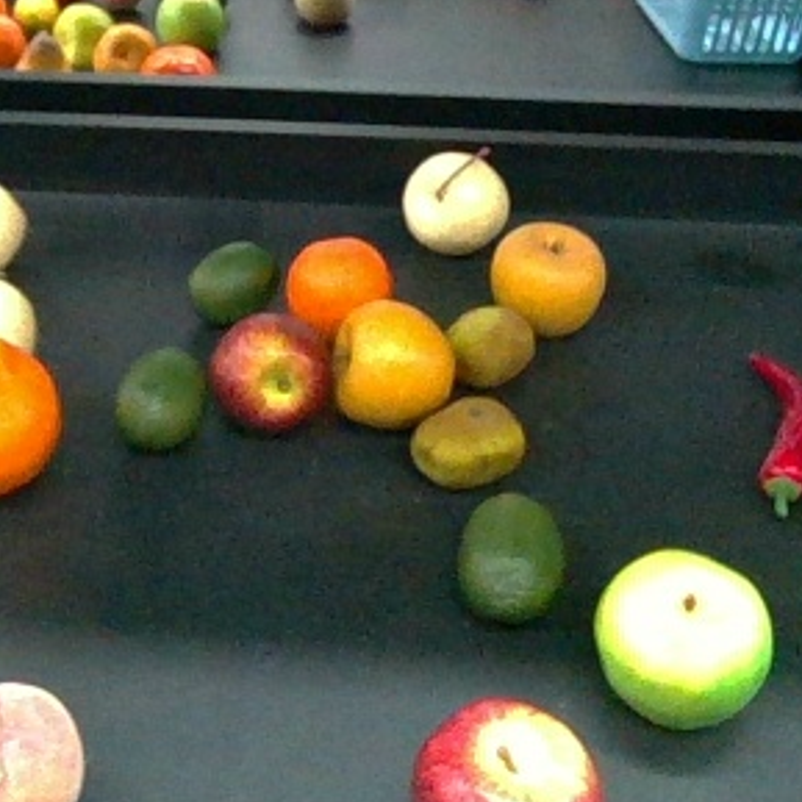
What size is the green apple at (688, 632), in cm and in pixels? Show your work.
Real size ≈ 8.7 cm
Edges: (623, 698), (743, 578)
Apparent size = √((743 − 623)² + (698 − 578)²) = 170 px
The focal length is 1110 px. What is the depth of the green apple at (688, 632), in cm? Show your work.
Distance = focal length × real size ÷ apparent size = 1110 × 8.7 ÷ 170 = 56.8 cm
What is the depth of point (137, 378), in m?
0.737
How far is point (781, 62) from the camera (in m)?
1.361
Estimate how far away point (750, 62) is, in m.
1.361
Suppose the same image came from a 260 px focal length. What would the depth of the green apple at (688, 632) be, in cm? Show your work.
Distance = focal length × real size ÷ apparent size = 260 × 8.7 ÷ 170 = 13.3 cm
